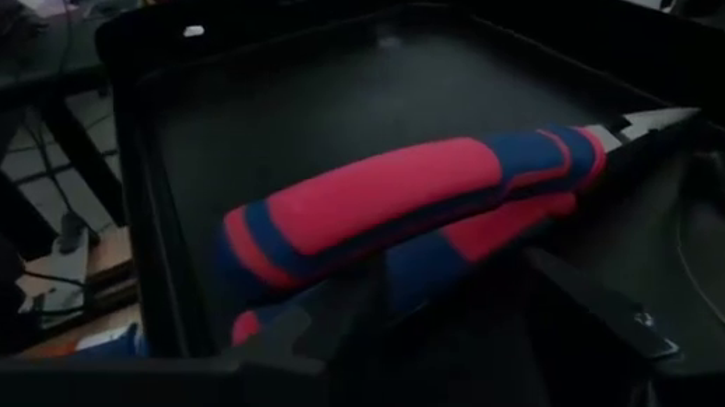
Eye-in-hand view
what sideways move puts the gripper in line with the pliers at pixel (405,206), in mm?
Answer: left by 11
